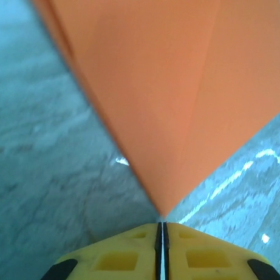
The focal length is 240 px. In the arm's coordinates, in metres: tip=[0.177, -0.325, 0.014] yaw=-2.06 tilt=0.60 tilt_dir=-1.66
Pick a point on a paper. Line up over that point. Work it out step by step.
Paper: at (186, 91)
Going straight down, the gripper lands at: (157, 231)
Gap right in the picture: about 0.012 m
Gap up in the picture: about 0.055 m
Picture right, in the arm's axes = (cos(yaw), sin(yaw)) = (cos(-2.06), sin(-2.06)) = (-0.470, -0.883)
Picture up, in the arm's axes = (-sin(yaw), cos(yaw)) = (0.883, -0.470)
Move = gap right * picture right + gap up * picture up = 0.012 * (-0.470, -0.883) + 0.055 * (0.883, -0.470) = (0.043, -0.036) m
Target = tip + move = (0.177, -0.325) + (0.043, -0.036) = (0.220, -0.361) m
Distance to move = sqrt(0.043^2 + (-0.036)^2) = 0.056 m
Already lined up (within 0.02 m)? 0.056 >= 0.02, so no
